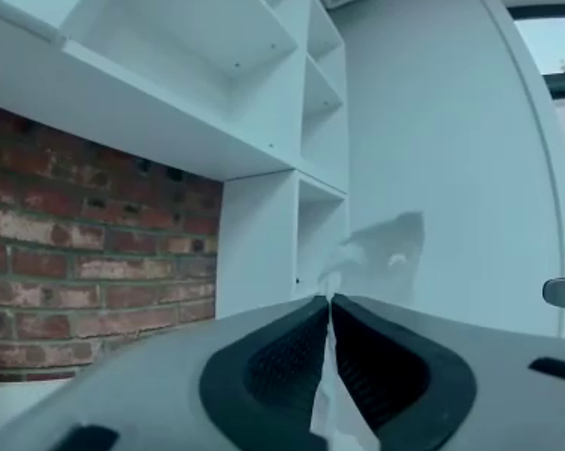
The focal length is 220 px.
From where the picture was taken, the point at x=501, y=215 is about 59.9 cm away.
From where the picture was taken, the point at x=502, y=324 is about 57.3 cm away.
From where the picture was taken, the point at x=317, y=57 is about 75.9 cm away.
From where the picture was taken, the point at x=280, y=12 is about 52.1 cm away.
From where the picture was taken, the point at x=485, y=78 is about 60.8 cm away.
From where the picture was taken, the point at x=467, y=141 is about 67.4 cm away.
